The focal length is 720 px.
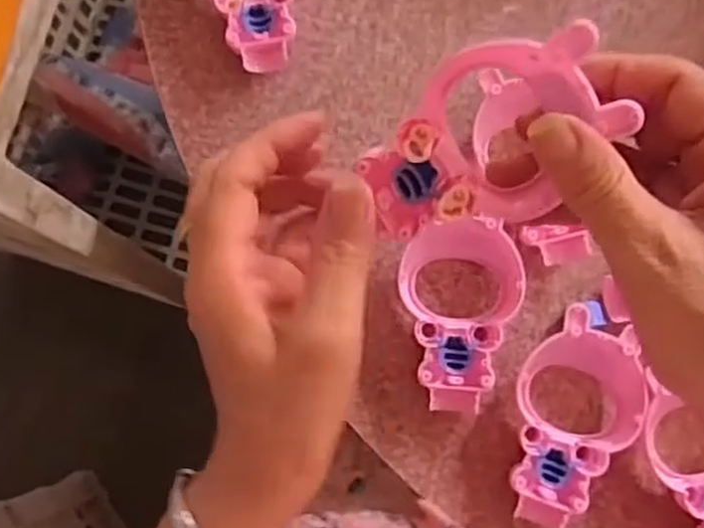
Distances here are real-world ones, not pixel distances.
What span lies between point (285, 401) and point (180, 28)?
0.250m

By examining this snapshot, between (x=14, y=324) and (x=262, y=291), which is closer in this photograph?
(x=262, y=291)

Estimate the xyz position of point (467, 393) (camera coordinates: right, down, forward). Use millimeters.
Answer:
(56, 63, 352)

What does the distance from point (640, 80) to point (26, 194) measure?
0.267m

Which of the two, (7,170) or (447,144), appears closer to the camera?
(447,144)

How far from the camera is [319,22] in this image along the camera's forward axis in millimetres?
402

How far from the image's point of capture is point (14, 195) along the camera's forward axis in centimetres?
32.5

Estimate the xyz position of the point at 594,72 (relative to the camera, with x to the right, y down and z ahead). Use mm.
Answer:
(81, -64, 244)

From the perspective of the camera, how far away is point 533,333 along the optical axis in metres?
0.374

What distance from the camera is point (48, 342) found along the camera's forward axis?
46.16 inches

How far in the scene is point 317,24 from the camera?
40.2 centimetres

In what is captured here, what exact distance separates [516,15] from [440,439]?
0.235 m

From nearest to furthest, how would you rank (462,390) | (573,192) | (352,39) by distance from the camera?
(573,192)
(462,390)
(352,39)

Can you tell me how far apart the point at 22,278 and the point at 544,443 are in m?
0.985

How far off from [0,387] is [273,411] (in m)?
1.039

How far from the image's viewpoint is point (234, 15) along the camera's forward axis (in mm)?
385

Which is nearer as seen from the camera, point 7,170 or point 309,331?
point 309,331

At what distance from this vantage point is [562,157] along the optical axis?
222 mm

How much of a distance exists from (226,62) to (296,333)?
0.704 ft

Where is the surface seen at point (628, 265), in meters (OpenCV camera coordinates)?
(0.083, 0.001, 0.220)

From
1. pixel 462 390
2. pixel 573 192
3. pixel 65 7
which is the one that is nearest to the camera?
pixel 573 192

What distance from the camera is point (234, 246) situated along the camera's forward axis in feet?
0.819

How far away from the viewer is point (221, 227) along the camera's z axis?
0.249 m
